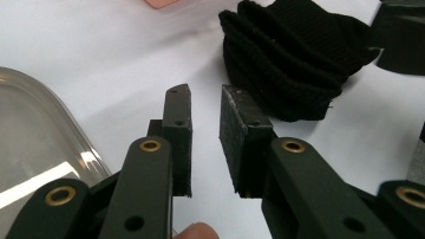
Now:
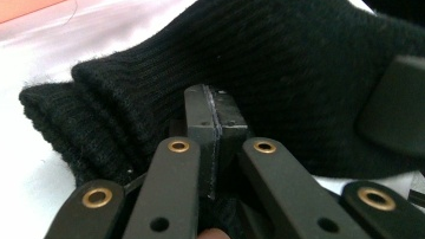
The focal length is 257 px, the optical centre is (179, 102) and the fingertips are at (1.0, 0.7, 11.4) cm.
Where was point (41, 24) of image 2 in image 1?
[186, 5]
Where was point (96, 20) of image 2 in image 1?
[211, 5]
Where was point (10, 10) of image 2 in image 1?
out of view
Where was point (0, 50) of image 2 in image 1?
[170, 18]
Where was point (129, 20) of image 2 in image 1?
[227, 6]
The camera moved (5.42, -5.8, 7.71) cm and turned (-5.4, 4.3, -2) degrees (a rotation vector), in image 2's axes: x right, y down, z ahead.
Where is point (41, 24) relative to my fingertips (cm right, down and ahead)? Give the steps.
In image 1: (186, 5)
Lens distortion: small
Corrected for the turn = (186, 5) rotated by (5.4, -4.3, 2) degrees = (171, -24)
Parallax in x = 171 − 41 = 130 px
Pixels from centre = 171 − 179 = -8 px
Depth = (focal length × move right − pixels from centre × move ahead) ÷ parallax = (257 × 5.42 − (-8) × 7.71) ÷ 130 = (1392.94 − (-61.68)) ÷ 130 = 1454.62 ÷ 130 = 11.2 cm
Right of the camera = (x − centre x) × depth ÷ focal length = (41 − 179) × 11.2 ÷ 257 = -6.0 cm
Down from the camera = (y − centre y) × depth ÷ focal length = (24 − 102) × 11.2 ÷ 257 = -3.4 cm
From the fingertips = (right, down, depth) − fingertips = (-6.0, -3.4, 11.2) − (1.0, 0.7, 11.4) = (-7.0, -4.1, -0.2) cm
Is that point where the fingertips would close? no
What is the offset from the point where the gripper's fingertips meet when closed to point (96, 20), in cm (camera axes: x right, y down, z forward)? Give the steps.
In image 1: (211, 5)
Lens distortion: small
Corrected for the turn = (211, 5) rotated by (5.4, -4.3, 2) degrees = (196, -22)
Parallax in x = 196 − 96 = 100 px
Pixels from centre = 196 − 179 = 17 px
Depth = (focal length × move right − pixels from centre × move ahead) ÷ parallax = (257 × 5.42 − 17 × 7.71) ÷ 100 = (1392.94 − 131.07) ÷ 100 = 1261.87 ÷ 100 = 12.6 cm
Right of the camera = (x − centre x) × depth ÷ focal length = (96 − 179) × 12.6 ÷ 257 = -4.1 cm
Down from the camera = (y − centre y) × depth ÷ focal length = (20 − 102) × 12.6 ÷ 257 = -4.0 cm
From the fingertips = (right, down, depth) − fingertips = (-4.1, -4.0, 12.6) − (1.0, 0.7, 11.4) = (-5.1, -4.7, 1.2) cm
Is that point where the fingertips would close? no
